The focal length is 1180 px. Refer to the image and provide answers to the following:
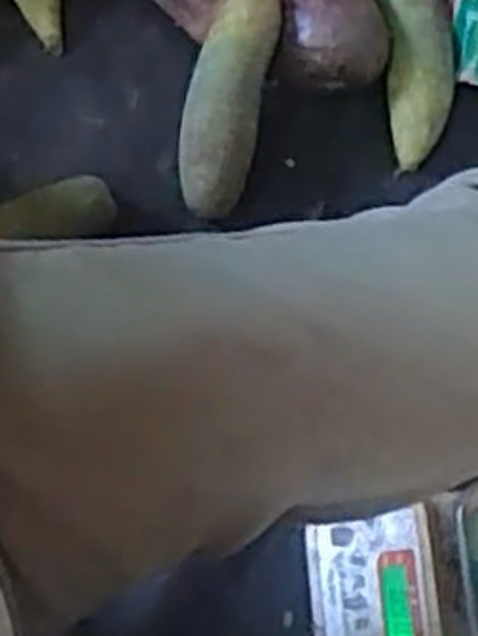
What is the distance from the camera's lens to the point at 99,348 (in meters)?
0.460

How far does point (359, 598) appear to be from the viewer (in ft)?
2.637

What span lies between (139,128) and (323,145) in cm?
14.4

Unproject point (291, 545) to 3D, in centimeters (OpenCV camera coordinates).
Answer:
(3.5, 15.3, 83.2)

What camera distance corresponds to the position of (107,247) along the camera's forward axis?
1.609ft

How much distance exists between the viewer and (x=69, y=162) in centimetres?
89.4

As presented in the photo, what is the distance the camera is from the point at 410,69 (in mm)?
879

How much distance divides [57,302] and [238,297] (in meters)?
0.074

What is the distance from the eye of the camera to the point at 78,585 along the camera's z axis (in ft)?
1.682

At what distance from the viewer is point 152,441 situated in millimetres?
459

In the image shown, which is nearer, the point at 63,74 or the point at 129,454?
the point at 129,454

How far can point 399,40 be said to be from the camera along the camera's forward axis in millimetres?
878

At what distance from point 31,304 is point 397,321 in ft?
0.482

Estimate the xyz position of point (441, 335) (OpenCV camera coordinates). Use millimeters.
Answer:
(73, 6, 431)

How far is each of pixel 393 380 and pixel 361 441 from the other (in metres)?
0.028

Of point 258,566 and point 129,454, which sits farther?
point 258,566

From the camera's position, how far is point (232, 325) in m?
0.453

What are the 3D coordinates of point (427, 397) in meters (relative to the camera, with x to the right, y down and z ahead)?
(0.068, 0.028, 0.432)

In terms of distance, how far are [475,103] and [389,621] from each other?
0.392m

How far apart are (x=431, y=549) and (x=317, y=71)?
0.344m

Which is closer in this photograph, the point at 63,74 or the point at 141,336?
the point at 141,336
